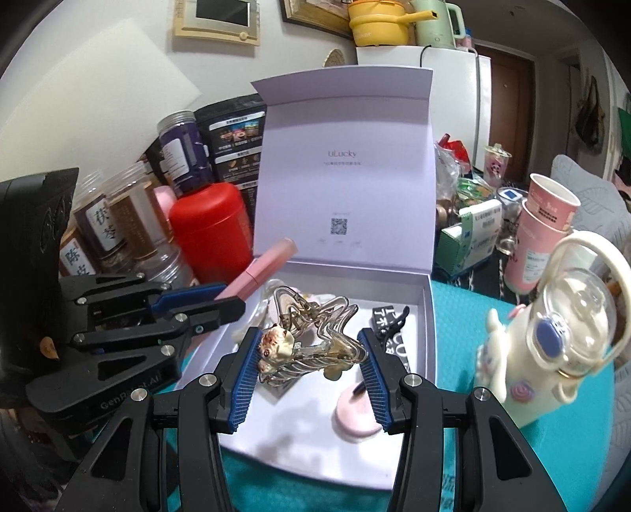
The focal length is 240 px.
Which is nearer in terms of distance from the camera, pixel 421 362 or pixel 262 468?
pixel 262 468

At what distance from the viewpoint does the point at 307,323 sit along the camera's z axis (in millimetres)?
111

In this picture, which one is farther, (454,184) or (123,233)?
(454,184)

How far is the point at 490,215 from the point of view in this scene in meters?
0.278

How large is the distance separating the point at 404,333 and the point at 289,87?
33.5cm

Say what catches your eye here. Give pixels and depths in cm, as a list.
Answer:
- teal table [465,311]: 26.3 cm
- small cat charm [276,341]: 10.1 cm

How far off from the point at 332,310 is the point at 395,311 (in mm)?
193

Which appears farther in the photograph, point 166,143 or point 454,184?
point 454,184

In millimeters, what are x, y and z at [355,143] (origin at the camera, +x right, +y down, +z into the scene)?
(53, -148, 258)

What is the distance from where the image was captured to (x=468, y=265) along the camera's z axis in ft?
1.041

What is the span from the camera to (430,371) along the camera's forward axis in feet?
0.594

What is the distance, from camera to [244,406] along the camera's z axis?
0.253 feet

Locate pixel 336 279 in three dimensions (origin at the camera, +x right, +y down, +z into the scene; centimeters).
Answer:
(3.1, 1.4, 29.3)

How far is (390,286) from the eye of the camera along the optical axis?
0.904 ft

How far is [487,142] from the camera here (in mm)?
609

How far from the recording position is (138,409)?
0.052m

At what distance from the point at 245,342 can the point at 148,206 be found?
0.683ft

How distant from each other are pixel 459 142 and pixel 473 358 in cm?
61.1
